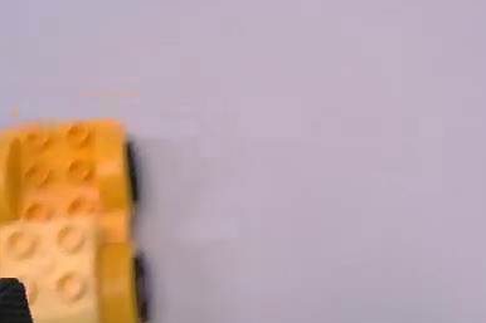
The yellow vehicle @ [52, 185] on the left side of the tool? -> yes
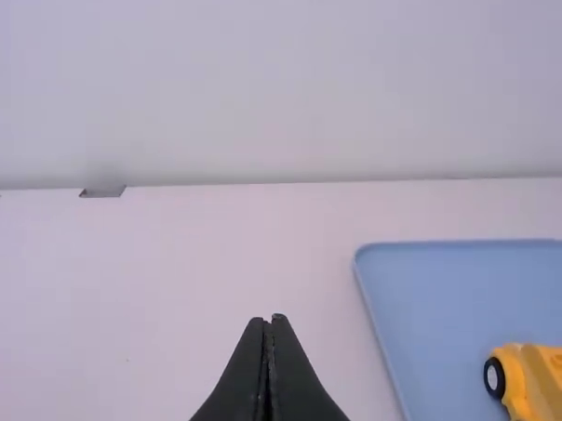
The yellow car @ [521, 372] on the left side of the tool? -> no
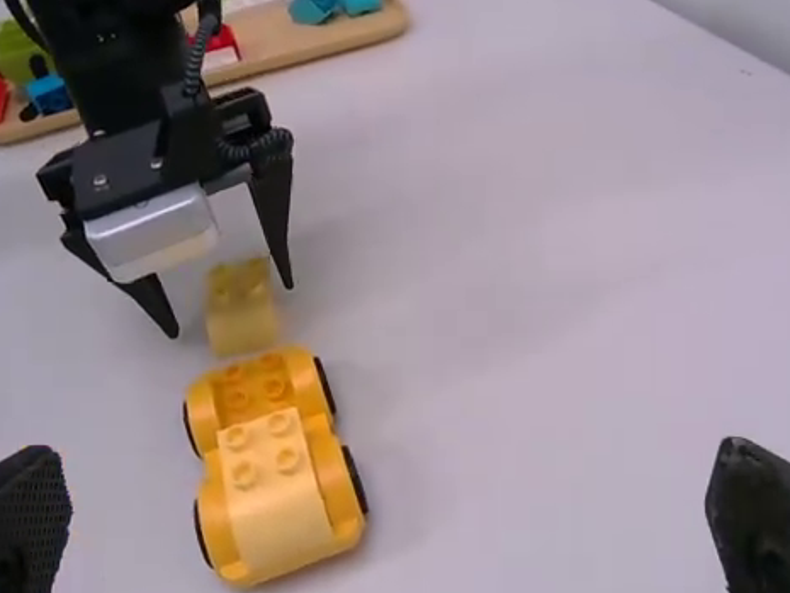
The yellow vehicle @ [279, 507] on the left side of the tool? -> yes
